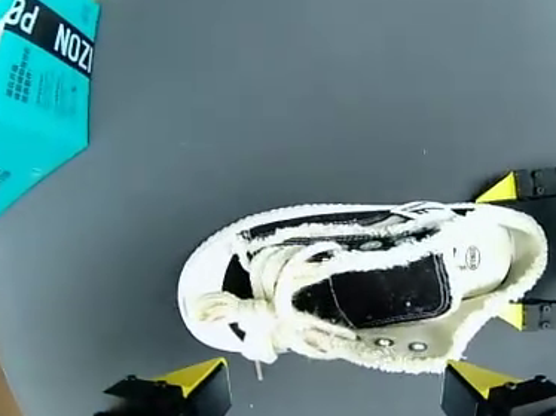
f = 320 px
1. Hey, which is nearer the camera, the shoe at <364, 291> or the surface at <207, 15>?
The shoe at <364, 291>
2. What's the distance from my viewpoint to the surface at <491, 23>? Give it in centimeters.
22.4 cm
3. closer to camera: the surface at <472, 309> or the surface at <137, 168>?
The surface at <472, 309>
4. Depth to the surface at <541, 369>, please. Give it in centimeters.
18.2 cm
